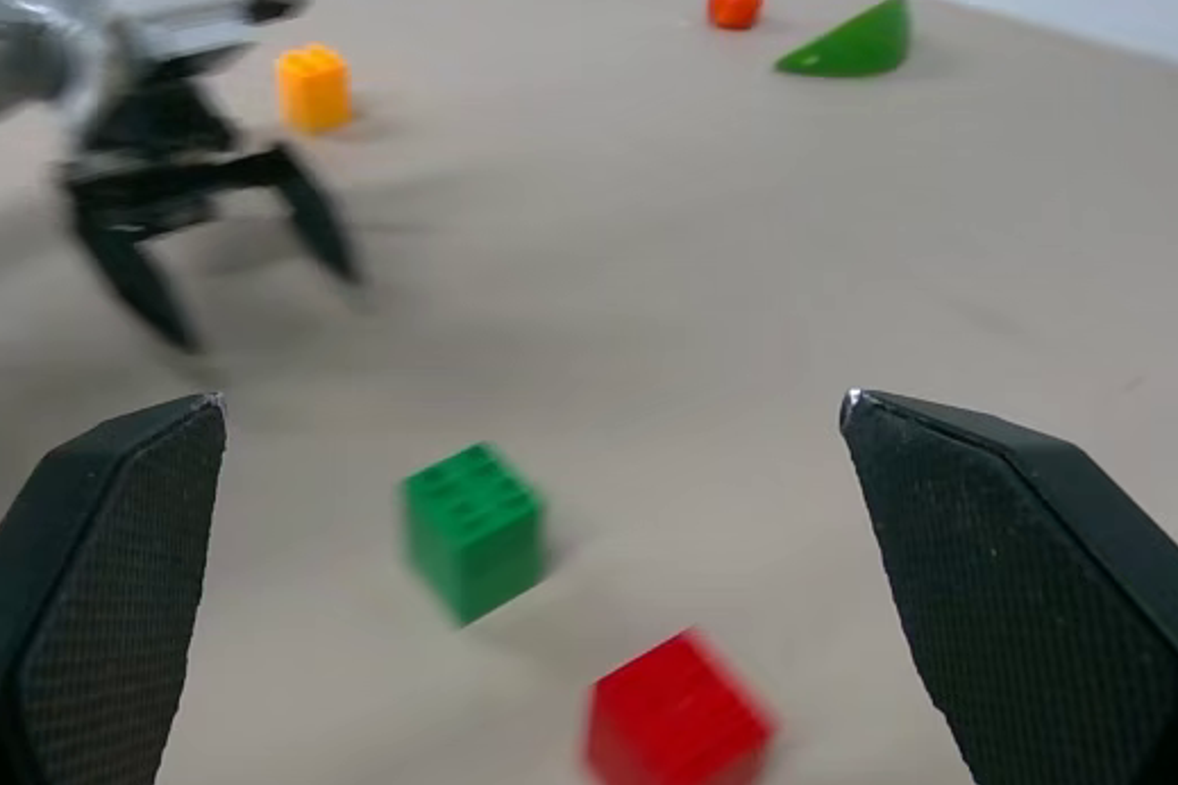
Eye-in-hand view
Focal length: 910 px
How broad is the yellow-orange cube? Reply in plain English.
Probably around 4.3 cm.
How far does the yellow-orange cube lie from the point of view of this shot? Reply in plain English.
Close to 50.3 cm.
